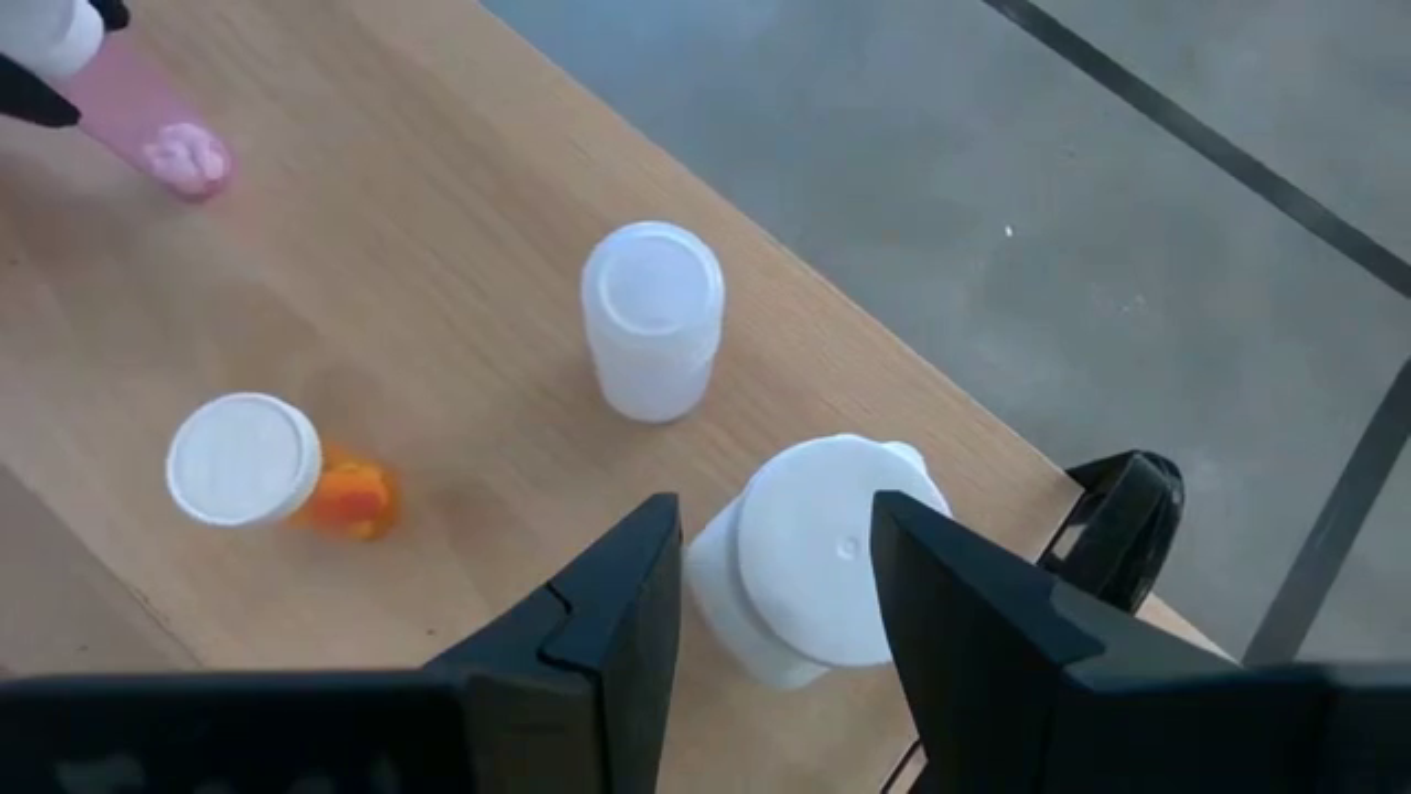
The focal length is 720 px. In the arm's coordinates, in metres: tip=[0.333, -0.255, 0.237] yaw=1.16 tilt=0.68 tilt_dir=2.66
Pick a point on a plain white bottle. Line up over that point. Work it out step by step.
Plain white bottle: at (651, 314)
Going straight down, the gripper lands at: (776, 534)
Gap right in the picture ~ -0.024 m
Gap up in the picture ~ 0.050 m
Picture right, in the arm's axes = (cos(yaw), sin(yaw)) = (cos(1.16), sin(1.16)) = (0.399, 0.917)
Picture up, in the arm's axes = (-sin(yaw), cos(yaw)) = (-0.917, 0.399)
Move = gap right * picture right + gap up * picture up = -0.024 * (0.399, 0.917) + 0.050 * (-0.917, 0.399) = (-0.055, -0.002) m
Goal = tip + move = (0.333, -0.255) + (-0.055, -0.002) = (0.278, -0.257) m
Distance to move = sqrt((-0.055)**2 + (-0.002)**2) = 0.055 m
Lined up before moving (within 0.02 m)? 0.055 >= 0.02, so no
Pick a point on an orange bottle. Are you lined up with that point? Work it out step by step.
Orange bottle: at (267, 468)
Going straight down, the gripper lands at: (776, 534)
Gap right in the picture ~ -0.096 m
Gap up in the picture ~ 0.014 m
Picture right, in the arm's axes = (cos(yaw), sin(yaw)) = (cos(1.16), sin(1.16)) = (0.399, 0.917)
Picture up, in the arm's axes = (-sin(yaw), cos(yaw)) = (-0.917, 0.399)
Move = gap right * picture right + gap up * picture up = -0.096 * (0.399, 0.917) + 0.014 * (-0.917, 0.399) = (-0.051, -0.082) m
Goal = tip + move = (0.333, -0.255) + (-0.051, -0.082) = (0.282, -0.337) m
Distance to move = sqrt((-0.051)**2 + (-0.082)**2) = 0.097 m
Lined up (within 0.02 m)? 0.097 >= 0.02, so no
